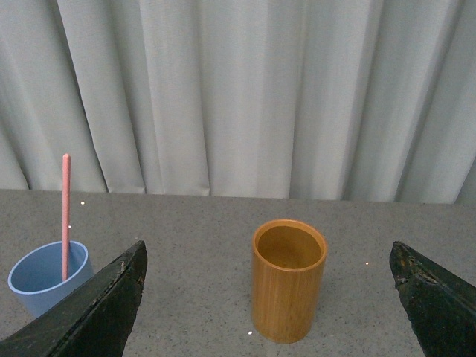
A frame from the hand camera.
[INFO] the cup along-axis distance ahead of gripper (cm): 17.3
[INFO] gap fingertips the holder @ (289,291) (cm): 23.7
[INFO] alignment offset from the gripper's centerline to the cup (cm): 24.0 to the left, 20.9 down
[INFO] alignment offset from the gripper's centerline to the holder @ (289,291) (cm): 4.6 to the right, 18.7 down
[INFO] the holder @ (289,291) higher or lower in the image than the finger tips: lower
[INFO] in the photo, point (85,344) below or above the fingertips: below
